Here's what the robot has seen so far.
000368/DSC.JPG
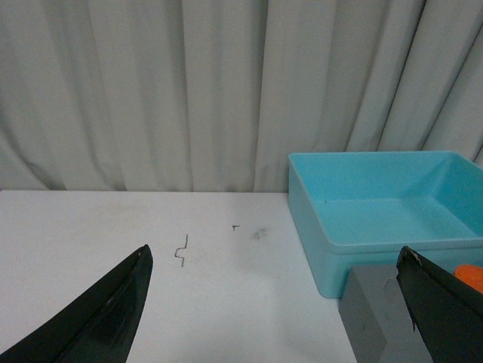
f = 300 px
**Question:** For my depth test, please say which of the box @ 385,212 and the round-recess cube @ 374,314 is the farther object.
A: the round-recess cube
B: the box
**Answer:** B

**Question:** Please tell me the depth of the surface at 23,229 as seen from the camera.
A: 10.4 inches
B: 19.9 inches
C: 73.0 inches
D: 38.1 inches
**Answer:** B

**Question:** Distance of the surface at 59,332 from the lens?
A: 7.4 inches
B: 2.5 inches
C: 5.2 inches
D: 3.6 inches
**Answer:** B

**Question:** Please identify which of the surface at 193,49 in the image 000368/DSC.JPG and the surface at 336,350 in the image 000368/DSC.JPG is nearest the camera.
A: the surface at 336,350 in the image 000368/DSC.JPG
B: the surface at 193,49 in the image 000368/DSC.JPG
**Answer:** A

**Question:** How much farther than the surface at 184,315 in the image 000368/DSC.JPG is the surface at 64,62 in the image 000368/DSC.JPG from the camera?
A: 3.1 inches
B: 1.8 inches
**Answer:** A

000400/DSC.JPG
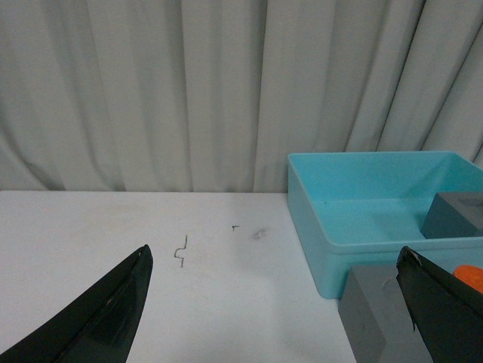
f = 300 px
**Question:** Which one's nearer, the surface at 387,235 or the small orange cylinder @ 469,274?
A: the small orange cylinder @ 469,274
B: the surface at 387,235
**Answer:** A

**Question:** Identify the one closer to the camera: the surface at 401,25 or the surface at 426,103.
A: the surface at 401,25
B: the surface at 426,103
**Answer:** A

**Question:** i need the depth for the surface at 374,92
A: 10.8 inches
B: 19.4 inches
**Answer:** B

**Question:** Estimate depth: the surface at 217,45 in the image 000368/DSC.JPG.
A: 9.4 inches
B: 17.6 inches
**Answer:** B

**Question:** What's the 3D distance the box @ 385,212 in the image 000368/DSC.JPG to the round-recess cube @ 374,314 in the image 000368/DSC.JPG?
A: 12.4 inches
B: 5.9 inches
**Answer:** A

